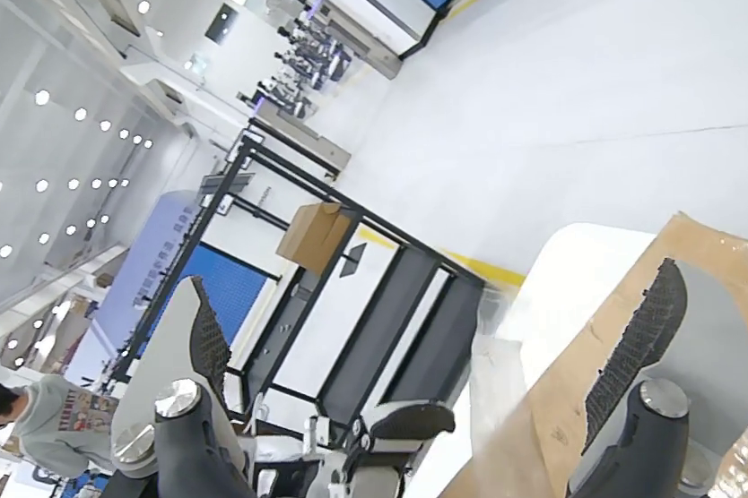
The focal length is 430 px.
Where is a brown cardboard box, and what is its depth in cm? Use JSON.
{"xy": [316, 236], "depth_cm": 132.1}
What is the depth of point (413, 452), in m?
0.283
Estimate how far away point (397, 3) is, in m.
3.911
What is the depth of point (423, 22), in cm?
407.0
